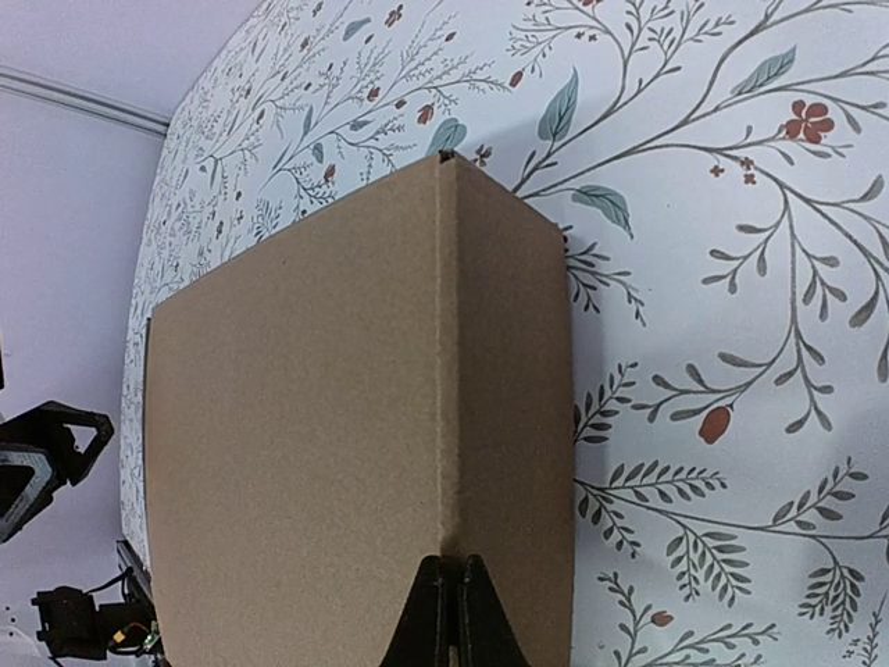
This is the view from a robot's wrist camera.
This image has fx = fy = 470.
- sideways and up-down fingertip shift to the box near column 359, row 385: left 0.9 inches; up 1.0 inches
